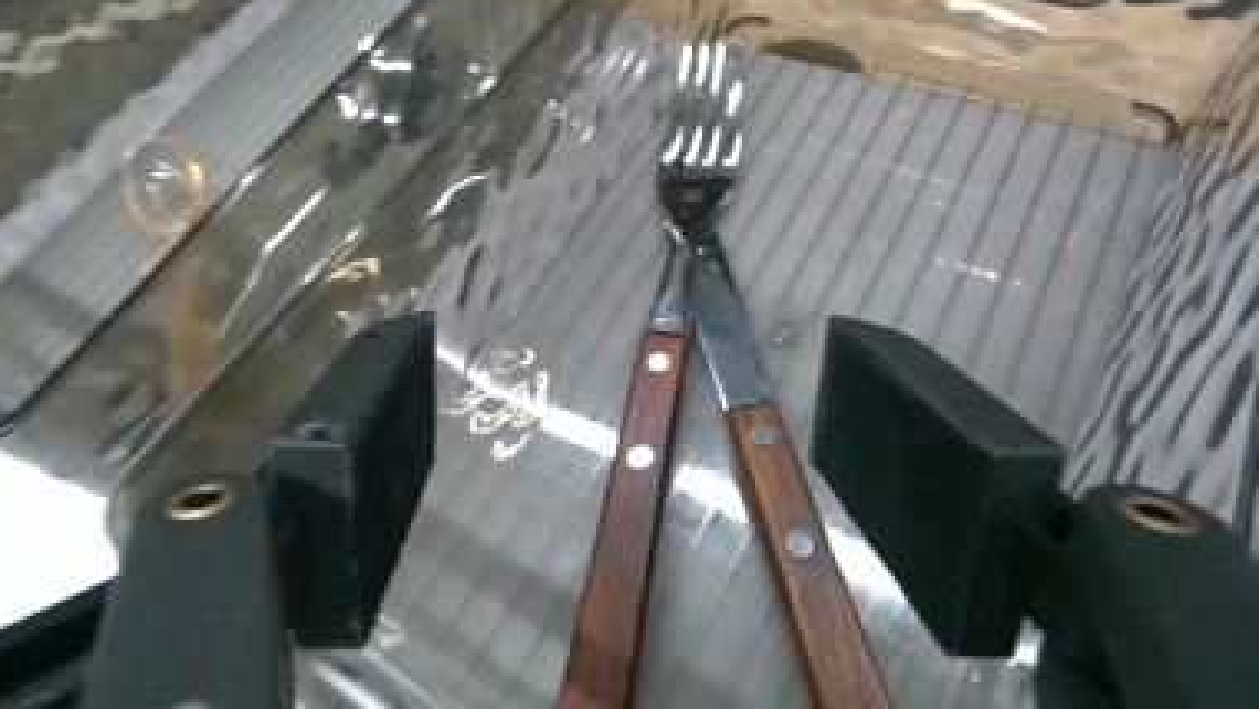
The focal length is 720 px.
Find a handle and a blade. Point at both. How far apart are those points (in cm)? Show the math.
Handle: at (607, 641), depth ~ 15.9 cm
Blade: at (720, 319), depth ~ 20.3 cm
Offset across the image ~ 7.9 cm
Depth offset = 20.3 - 15.9 = 4.4 cm
Straight-line distance = sqrt(offset across the image**2 + depth offset**2) = sqrt(7.9**2 + 4.4**2) = 9.0 cm
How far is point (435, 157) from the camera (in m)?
0.16
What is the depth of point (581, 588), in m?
0.18
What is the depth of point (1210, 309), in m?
0.14
